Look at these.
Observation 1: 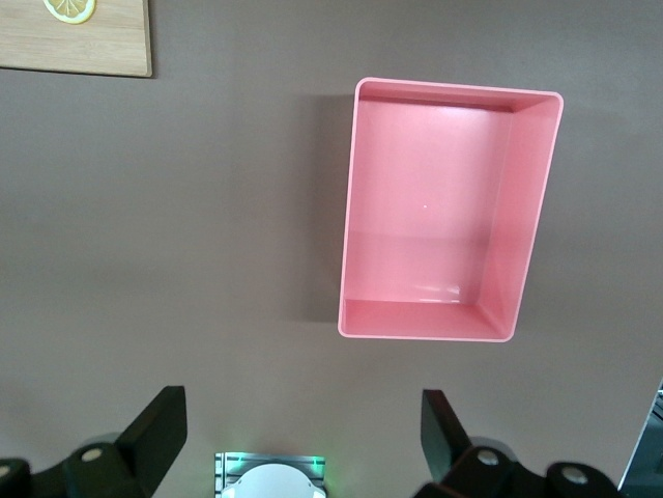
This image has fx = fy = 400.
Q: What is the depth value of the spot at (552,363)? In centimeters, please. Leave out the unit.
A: 67.5
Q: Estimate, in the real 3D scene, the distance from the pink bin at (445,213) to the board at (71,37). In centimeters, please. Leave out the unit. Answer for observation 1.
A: 53.9
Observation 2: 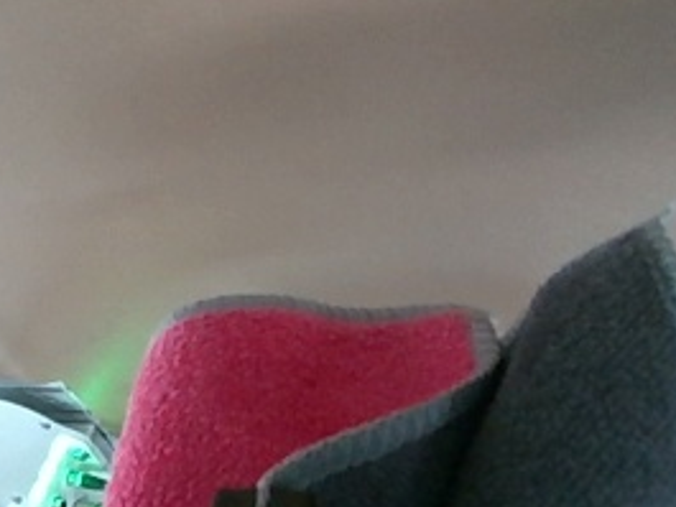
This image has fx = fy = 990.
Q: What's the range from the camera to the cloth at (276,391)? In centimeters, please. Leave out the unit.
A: 19.5
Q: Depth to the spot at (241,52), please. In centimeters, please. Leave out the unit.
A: 56.3
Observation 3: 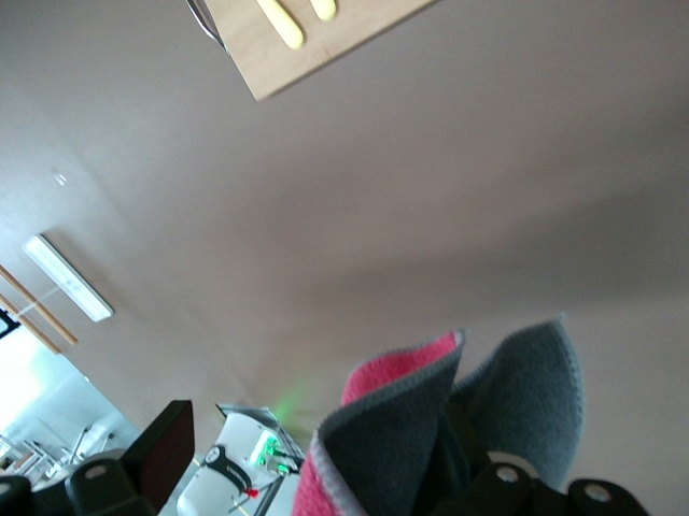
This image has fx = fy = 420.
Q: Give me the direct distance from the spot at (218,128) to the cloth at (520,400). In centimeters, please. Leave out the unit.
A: 51.3
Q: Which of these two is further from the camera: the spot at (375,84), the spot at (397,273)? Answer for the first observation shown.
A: spot at (397,273)
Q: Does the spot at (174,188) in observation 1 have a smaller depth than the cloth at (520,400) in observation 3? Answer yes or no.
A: no
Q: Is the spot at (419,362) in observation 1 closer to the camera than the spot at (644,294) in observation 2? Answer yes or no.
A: no
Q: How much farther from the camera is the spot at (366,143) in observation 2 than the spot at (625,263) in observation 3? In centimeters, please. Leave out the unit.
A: 13.9
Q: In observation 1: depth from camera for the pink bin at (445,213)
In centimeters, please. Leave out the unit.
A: 59.0
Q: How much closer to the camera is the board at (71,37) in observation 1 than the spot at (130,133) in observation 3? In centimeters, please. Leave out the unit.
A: 14.6
